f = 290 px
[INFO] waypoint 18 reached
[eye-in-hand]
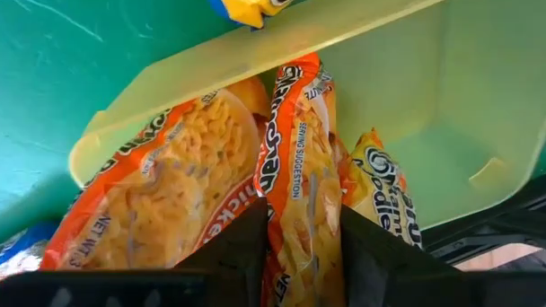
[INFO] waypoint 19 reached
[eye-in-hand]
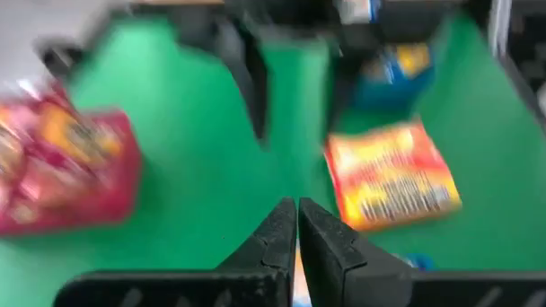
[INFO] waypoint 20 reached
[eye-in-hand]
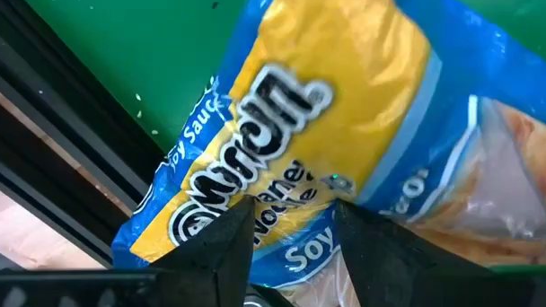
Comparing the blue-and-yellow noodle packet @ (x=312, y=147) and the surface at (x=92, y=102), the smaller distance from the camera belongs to the blue-and-yellow noodle packet @ (x=312, y=147).
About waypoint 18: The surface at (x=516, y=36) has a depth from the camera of 12.2 centimeters.
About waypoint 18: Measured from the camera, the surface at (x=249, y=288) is 6.1 centimeters away.
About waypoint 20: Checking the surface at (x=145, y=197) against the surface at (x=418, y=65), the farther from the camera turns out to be the surface at (x=145, y=197).
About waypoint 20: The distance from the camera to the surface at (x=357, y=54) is 7.2 centimeters.
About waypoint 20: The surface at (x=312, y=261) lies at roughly 10.6 centimeters from the camera.
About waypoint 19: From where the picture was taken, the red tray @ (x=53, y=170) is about 26.6 centimeters away.
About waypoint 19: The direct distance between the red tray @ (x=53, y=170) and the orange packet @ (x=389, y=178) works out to 33.1 centimeters.
